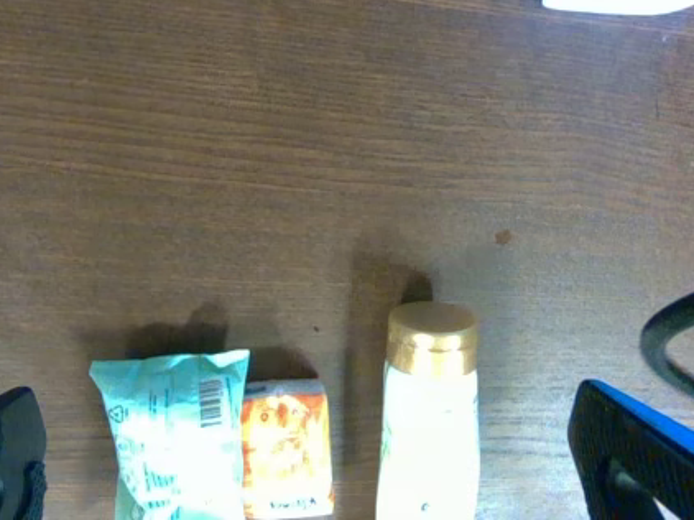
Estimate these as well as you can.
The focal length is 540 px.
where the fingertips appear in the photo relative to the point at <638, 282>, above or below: Below.
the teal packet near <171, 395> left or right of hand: Left.
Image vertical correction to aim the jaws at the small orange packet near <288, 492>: Down.
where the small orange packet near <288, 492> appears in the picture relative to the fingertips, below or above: Below.
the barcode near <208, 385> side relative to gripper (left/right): Left.
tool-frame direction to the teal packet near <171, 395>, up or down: Down.
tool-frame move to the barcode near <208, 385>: Left 5 centimetres; down 12 centimetres; forward 14 centimetres.
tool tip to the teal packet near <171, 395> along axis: 13 centimetres.
